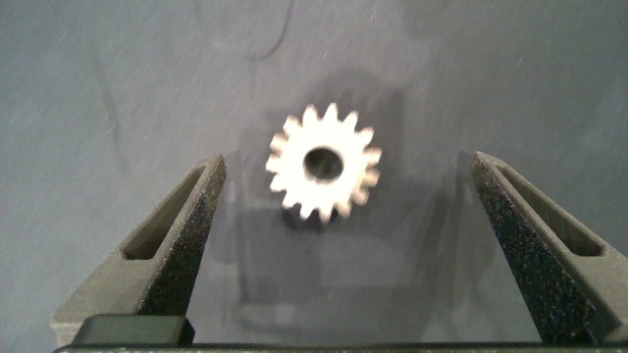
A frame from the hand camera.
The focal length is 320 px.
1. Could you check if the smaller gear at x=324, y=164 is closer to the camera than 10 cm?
No.
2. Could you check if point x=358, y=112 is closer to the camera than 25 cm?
Yes.
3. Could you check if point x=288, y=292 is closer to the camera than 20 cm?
Yes.
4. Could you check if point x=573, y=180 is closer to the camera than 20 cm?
Yes.
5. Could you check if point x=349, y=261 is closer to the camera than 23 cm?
Yes.
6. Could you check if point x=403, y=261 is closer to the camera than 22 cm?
Yes.
